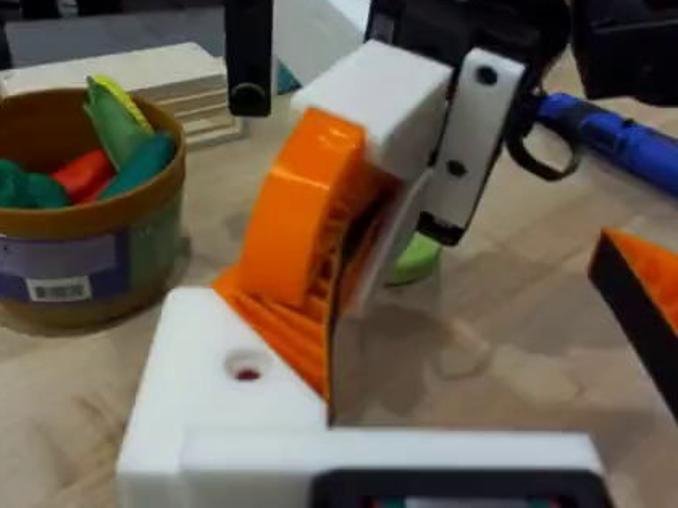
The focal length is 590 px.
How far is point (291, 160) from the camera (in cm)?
14.3
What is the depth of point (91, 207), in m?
0.29
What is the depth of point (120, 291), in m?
0.34
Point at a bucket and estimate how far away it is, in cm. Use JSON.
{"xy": [55, 218], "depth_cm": 28.9}
